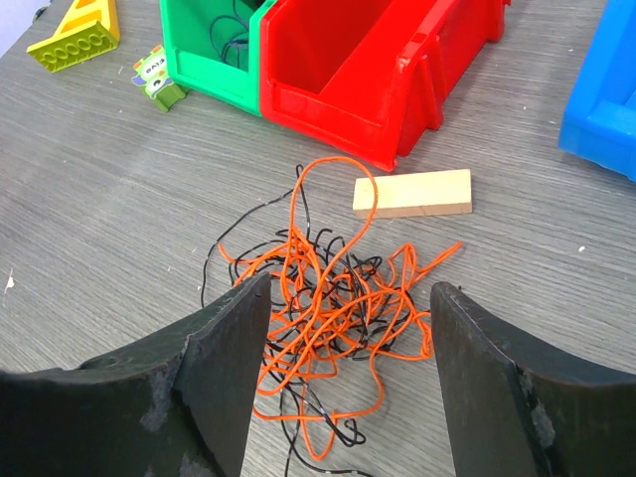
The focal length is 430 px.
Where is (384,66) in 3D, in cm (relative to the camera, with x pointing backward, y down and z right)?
(-33.9, -13.8, 5.3)

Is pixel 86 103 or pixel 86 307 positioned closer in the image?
pixel 86 307

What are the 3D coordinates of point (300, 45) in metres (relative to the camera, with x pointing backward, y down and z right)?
(-0.315, -0.141, -0.012)

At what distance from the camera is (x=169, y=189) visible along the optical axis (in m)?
0.372

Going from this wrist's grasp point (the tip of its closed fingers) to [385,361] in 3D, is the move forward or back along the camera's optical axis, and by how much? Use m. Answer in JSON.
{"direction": "forward", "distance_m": 0.093}

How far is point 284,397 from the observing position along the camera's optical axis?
10.06 inches

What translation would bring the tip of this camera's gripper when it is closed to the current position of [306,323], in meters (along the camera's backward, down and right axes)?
(-0.086, 0.029, -0.017)

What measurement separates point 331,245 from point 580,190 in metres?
0.158

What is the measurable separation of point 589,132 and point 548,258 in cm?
7.1

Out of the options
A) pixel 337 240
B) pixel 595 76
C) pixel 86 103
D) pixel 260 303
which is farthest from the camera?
pixel 86 103

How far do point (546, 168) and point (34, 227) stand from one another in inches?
17.11

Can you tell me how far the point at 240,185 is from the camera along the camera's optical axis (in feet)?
1.128

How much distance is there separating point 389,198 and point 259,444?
0.166 meters

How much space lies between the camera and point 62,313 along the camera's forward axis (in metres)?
0.355

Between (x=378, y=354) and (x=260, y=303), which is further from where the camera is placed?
(x=378, y=354)

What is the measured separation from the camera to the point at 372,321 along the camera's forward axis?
23.9 cm

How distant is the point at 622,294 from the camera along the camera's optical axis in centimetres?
20.9

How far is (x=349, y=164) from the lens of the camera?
31.4cm

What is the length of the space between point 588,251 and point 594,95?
0.276 feet

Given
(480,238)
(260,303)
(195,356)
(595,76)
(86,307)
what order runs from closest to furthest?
(195,356)
(260,303)
(595,76)
(480,238)
(86,307)

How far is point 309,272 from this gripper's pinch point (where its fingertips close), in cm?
13.7

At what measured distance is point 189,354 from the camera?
8.3 centimetres

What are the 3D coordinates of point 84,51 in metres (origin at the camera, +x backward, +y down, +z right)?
(-0.516, -0.215, -0.266)

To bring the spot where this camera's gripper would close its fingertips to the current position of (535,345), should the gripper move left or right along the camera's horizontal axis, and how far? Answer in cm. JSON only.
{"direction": "right", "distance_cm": 3.4}

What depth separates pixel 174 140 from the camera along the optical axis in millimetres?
399

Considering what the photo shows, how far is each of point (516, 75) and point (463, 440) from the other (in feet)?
0.903

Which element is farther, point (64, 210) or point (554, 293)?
point (64, 210)
